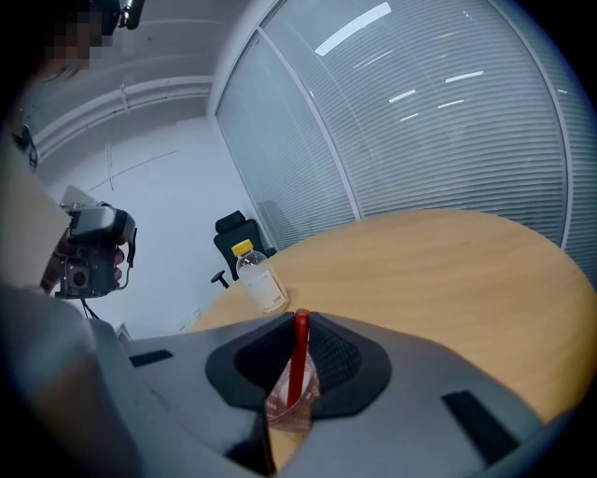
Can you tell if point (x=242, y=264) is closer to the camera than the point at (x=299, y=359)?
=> No
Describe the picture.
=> A fisheye view from a gripper holding a red stick-like object shows a round-edged wooden table with a capped bottle on it, an office chair behind, and glass partitions with blinds.
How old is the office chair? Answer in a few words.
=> Can't tell from the photo.
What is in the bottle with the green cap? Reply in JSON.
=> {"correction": "The bottle's cap is yellow, not green.", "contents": "unclear"}
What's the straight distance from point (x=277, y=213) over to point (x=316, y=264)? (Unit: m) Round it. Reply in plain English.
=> It's about 0.95 m.
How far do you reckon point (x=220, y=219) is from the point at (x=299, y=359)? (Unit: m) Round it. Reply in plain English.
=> I'd say 1.69 m.
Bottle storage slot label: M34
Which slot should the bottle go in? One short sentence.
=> The bottle should go in slot M34.
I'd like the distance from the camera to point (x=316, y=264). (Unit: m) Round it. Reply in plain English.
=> Its depth is about 0.45 m.
